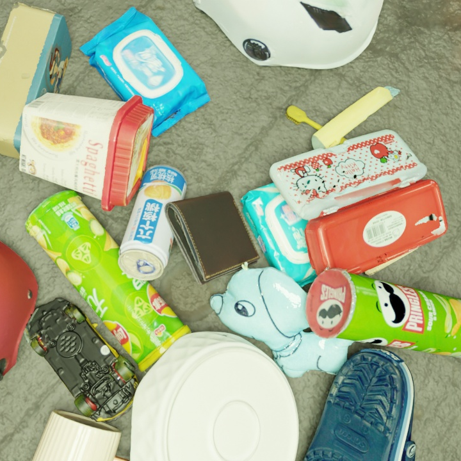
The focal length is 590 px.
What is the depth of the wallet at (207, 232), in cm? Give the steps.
Opposite edges: (193, 197), (228, 273)
Real span parallel to the image plane ≈ 9.5 cm
Span in the image = √((228 - 193)² + (273 - 197)²) = 84 px
Depth = focal length × real span / span in the image = 590 × 9.5 / 84 = 66.7 cm
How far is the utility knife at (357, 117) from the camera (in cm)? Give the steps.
Opposite edges: (314, 149), (389, 86)
Real span parallel to the image plane ≈ 12.4 cm
Span in the image = √((389 - 314)² + (149 - 86)²) = 98 px
Depth = focal length × real span / span in the image = 590 × 12.4 / 98 = 74.7 cm
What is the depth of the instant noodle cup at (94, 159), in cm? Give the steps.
Opposite edges: (19, 151), (148, 151)
Real span parallel to the image plane ≈ 14.4 cm
Span in the image = 148 - 19 = 129 px
Depth = focal length × real span / span in the image = 590 × 14.4 / 129 = 65.9 cm
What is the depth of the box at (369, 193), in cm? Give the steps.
Opposite edges: (307, 250), (439, 188)
Real span parallel to the image plane ≈ 16.9 cm
Span in the image = √((439 - 307)² + (250 - 188)²) = 146 px
Depth = focal length × real span / span in the image = 590 × 16.9 / 146 = 68.3 cm
